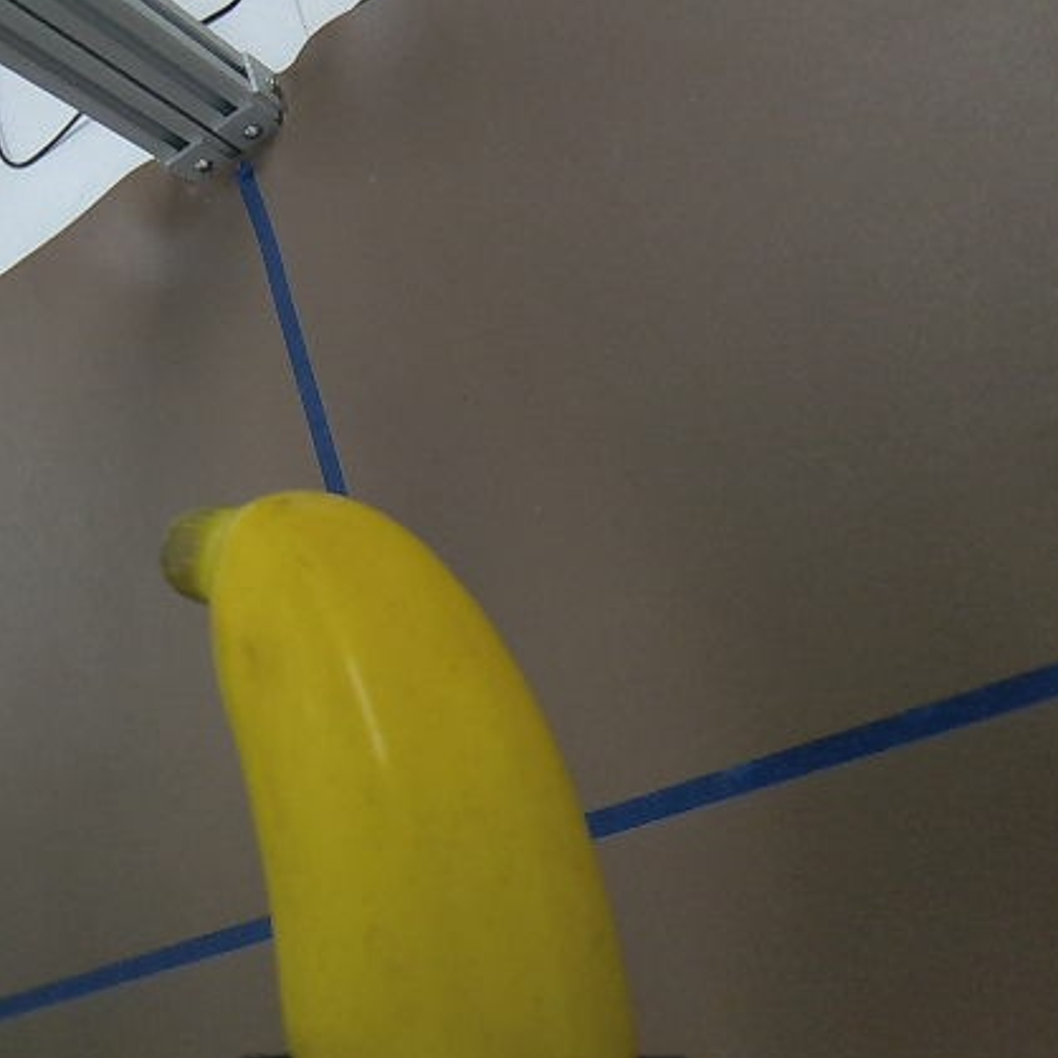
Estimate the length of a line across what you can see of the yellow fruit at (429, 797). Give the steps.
Physical size ≈ 3.9 cm
Edges: (260, 842), (559, 764)
Apparent size = √((559 - 260)² + (842 - 764)²) = 309 px
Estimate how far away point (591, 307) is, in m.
0.487
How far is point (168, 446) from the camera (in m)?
0.603
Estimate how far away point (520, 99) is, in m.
0.524
